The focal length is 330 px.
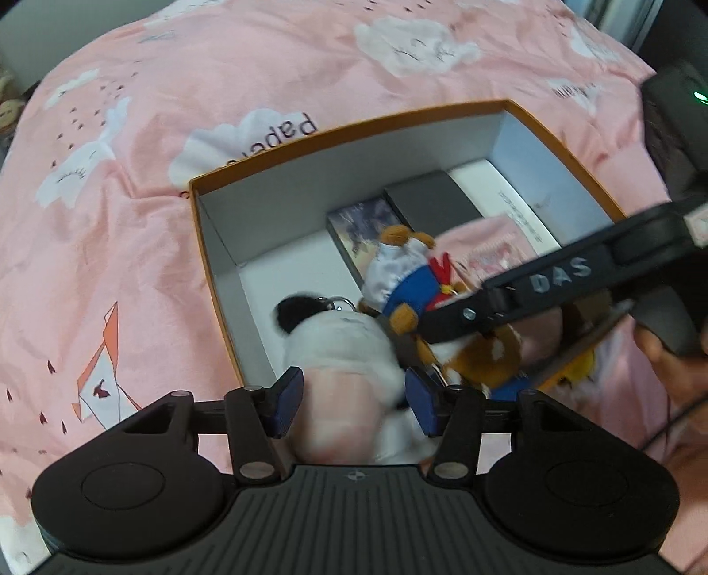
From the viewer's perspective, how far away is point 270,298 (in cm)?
26.4

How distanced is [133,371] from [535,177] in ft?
1.255

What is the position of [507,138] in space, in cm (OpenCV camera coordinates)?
(14.2, -14.9, 26.2)

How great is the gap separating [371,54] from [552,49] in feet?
1.268

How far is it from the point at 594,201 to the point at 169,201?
366 millimetres

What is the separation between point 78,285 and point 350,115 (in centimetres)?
31.0

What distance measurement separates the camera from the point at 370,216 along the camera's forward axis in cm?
27.3

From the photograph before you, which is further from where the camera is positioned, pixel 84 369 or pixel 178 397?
pixel 84 369

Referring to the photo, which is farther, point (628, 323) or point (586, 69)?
point (586, 69)

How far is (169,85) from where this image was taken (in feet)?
0.844

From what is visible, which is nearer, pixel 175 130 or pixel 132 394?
pixel 132 394

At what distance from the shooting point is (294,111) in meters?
0.269

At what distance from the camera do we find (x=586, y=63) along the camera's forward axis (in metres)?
0.385

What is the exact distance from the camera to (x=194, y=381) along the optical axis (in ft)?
0.716

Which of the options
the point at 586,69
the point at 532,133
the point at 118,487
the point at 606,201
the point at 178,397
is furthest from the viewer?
the point at 586,69

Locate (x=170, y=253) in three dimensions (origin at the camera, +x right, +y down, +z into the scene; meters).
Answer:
(-0.158, -0.037, 0.249)

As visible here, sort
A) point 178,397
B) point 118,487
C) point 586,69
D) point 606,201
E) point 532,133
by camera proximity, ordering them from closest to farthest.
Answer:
point 118,487 < point 178,397 < point 606,201 < point 532,133 < point 586,69

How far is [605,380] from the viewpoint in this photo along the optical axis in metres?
0.229

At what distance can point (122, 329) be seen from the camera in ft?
0.741

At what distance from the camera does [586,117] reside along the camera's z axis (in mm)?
302

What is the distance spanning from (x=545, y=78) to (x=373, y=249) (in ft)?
1.274

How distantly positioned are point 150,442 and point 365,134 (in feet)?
0.735

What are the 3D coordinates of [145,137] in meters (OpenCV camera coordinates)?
(-0.210, -0.159, 0.252)
